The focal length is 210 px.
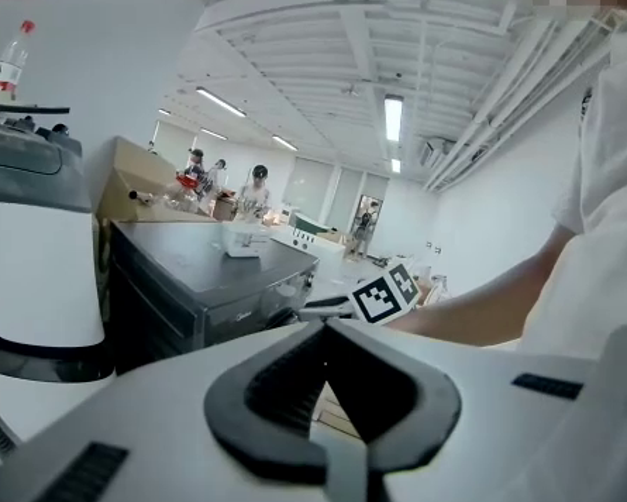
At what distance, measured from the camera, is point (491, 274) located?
1.60m

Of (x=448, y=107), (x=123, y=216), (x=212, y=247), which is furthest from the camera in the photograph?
(x=448, y=107)

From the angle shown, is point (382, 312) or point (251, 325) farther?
point (251, 325)

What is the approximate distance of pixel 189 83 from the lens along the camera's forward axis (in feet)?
9.69

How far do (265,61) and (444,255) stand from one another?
4.02 m

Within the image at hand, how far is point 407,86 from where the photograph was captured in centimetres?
167.1

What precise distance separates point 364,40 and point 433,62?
0.64m

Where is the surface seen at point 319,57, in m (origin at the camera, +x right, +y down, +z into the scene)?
(0.049, -2.115, 1.743)

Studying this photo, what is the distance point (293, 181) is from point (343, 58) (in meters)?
3.32

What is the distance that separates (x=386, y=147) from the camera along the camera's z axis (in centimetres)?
363.1

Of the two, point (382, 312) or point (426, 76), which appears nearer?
point (382, 312)

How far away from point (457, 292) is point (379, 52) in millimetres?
2759

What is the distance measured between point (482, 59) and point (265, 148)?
4.55 metres

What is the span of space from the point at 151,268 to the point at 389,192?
487.6cm

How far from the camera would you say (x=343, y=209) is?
4812mm

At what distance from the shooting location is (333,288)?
348.6cm

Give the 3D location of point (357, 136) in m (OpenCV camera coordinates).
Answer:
(0.888, -2.302, 3.817)

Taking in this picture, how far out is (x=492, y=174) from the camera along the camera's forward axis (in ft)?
6.40

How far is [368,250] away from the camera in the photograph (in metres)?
4.88

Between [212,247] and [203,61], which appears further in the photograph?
[203,61]

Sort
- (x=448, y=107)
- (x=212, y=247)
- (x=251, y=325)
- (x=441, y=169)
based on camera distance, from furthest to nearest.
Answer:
(x=441, y=169) > (x=448, y=107) > (x=212, y=247) > (x=251, y=325)

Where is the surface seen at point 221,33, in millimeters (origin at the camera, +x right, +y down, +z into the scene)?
(-1105, -2435, 1551)

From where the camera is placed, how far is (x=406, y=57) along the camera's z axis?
1.34m
